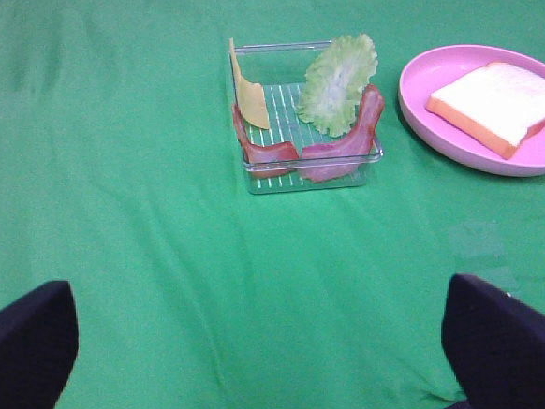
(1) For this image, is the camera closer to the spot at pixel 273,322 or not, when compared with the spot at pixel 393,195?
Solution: Yes.
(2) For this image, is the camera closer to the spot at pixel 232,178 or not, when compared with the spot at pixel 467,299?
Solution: No.
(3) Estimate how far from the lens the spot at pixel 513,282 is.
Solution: 0.416 metres.
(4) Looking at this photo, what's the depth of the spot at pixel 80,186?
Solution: 0.460 metres.
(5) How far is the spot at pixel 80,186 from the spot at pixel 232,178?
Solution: 0.153 metres.
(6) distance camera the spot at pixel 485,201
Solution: 0.471 metres.
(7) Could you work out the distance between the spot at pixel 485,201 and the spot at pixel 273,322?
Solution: 0.250 metres.
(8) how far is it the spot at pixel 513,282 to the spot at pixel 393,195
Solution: 0.129 metres.
